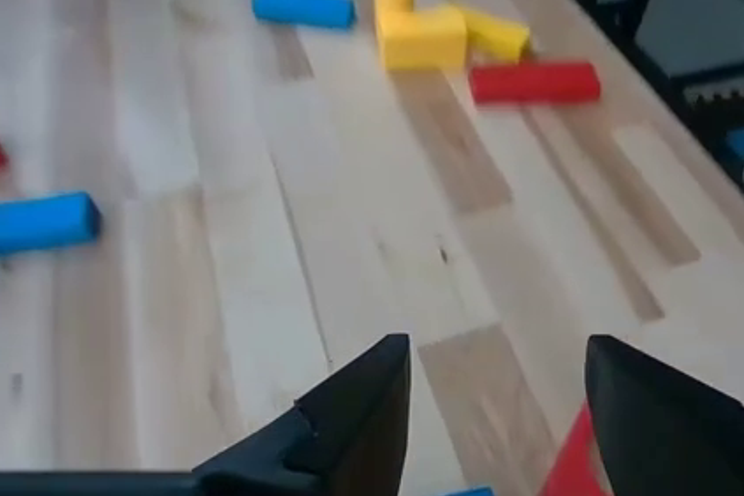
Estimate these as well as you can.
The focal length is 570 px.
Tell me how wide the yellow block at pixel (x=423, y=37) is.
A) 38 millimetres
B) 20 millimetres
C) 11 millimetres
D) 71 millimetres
A
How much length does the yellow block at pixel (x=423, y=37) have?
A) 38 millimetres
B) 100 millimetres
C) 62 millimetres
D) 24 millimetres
C
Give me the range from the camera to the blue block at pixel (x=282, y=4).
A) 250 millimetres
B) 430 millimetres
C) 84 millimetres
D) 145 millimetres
B
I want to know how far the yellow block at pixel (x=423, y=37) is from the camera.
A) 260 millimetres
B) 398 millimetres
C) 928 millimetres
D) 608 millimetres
B
